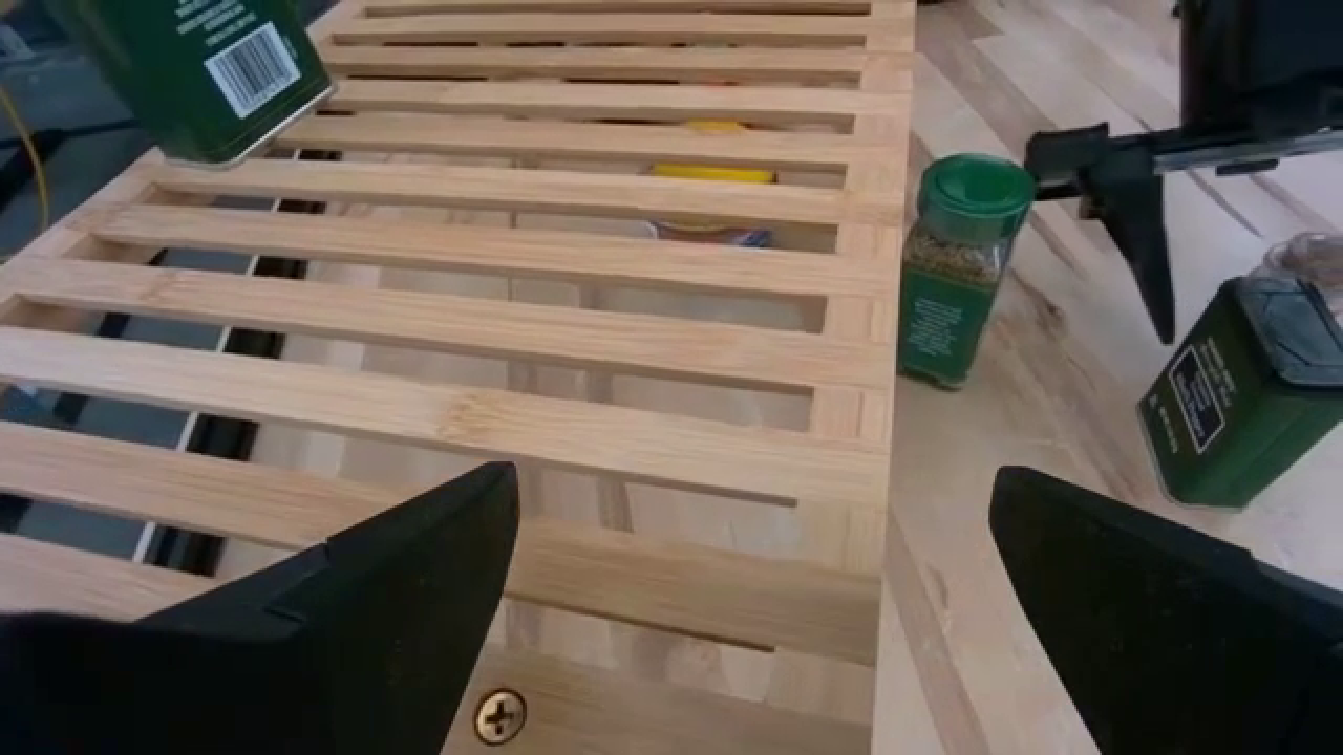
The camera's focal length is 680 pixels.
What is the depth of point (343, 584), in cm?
6.6
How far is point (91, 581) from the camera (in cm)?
12.3
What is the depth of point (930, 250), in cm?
28.8
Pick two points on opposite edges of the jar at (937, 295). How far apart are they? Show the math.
Actual size ≈ 10.9 cm
Edges: (908, 374), (989, 156)
Apparent size = √((989 - 908)² + (374 - 156)²) = 233 px
